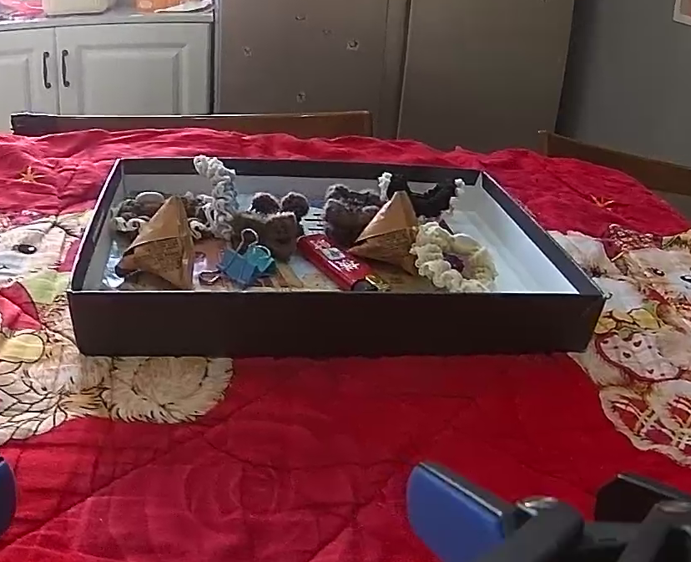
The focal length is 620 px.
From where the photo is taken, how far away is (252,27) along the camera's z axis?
134.8 centimetres

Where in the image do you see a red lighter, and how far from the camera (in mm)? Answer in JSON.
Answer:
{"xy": [337, 265], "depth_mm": 408}

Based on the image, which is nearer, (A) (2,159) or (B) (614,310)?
(B) (614,310)

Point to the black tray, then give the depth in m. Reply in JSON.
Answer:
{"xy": [333, 330], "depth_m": 0.338}

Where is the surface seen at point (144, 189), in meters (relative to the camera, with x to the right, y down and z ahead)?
(-0.163, -0.077, 0.490)

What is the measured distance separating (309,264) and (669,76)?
122.9 centimetres

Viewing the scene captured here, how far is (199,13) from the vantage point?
1.621 meters

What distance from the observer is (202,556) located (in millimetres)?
221

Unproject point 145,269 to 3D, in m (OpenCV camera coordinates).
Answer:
(-0.123, -0.008, 0.369)

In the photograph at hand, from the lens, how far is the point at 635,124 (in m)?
1.382

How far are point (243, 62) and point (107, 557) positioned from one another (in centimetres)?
133.5

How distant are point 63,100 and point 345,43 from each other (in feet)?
2.830

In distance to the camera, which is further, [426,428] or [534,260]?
[534,260]

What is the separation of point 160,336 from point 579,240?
38.0 centimetres

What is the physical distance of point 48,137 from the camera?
1.955ft

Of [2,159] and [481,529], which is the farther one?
[2,159]

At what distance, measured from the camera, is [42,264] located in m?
0.390

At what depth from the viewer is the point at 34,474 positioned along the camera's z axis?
0.238m

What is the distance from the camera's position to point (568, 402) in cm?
33.7
